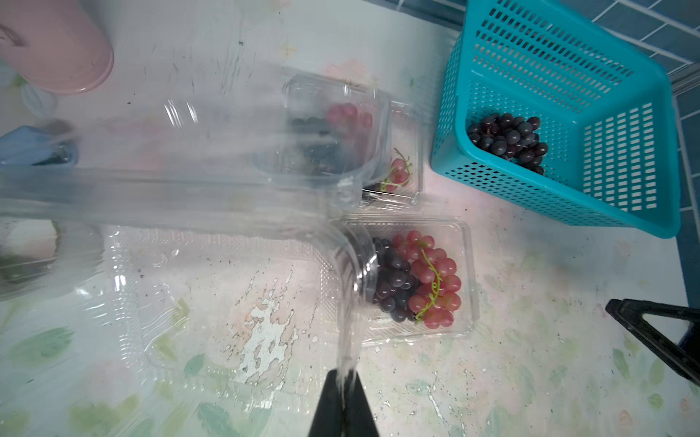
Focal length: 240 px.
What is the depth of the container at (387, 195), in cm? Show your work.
True span ≈ 16.8 cm
Edge pixels: (388, 209), (412, 105)
Span in pixels = √((412 - 388)² + (209 - 105)²) = 107 px
Distance from the camera = focal length · true span / span in pixels = 240 · 16.8 / 107 = 37.7 cm
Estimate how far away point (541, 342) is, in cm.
37.5
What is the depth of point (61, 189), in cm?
25.8
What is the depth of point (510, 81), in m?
0.425
